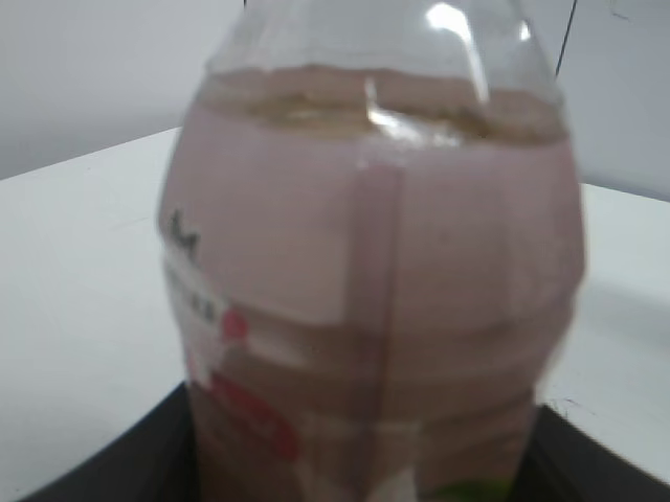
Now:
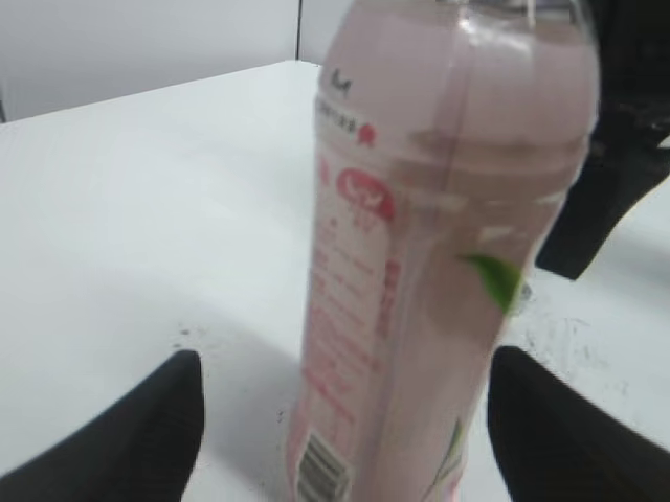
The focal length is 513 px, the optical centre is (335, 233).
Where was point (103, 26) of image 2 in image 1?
[20, 91]
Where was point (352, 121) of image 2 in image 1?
[209, 304]
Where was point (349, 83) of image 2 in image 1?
[196, 238]
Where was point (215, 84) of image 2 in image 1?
[152, 143]
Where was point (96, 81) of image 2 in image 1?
[17, 150]
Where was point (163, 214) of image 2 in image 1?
[79, 311]
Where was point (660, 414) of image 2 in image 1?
out of view
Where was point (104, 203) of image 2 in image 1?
[6, 303]
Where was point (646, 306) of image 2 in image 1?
[649, 374]
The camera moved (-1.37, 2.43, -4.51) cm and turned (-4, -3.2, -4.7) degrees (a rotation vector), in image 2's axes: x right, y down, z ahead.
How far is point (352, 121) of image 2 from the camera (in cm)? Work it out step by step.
Same point in image 1: (209, 304)
Lens distortion: small
Without the rotation = (209, 304) rotated by (4, 3.2, 4.7) degrees = (236, 258)
Disparity in y = 258 − 121 = 137 px
Pixels from centre = 258 − 233 = 25 px
Depth = (focal length × move down − pixels from centre × move ahead) / disparity = (513 × 2.43 − 25 × (-4.51)) / 137 = (1246.59 − (-112.75)) / 137 = 1359.34 / 137 = 9.9 cm
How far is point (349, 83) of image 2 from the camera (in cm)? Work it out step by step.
Same point in image 1: (196, 238)
Lens distortion: small
Without the rotation = (196, 238) rotated by (4, 3.2, 4.7) degrees = (228, 192)
Disparity in x = 228 − 349 = -121 px
Pixels from centre = 228 − 335 = -107 px
Depth = (focal length × move right − pixels from centre × move ahead) / disparity = (513 × (-1.37) − (-107) × (-4.51)) / (-121) = (-702.81 − 482.57) / (-121) = -1185.38 / (-121) = 9.8 cm
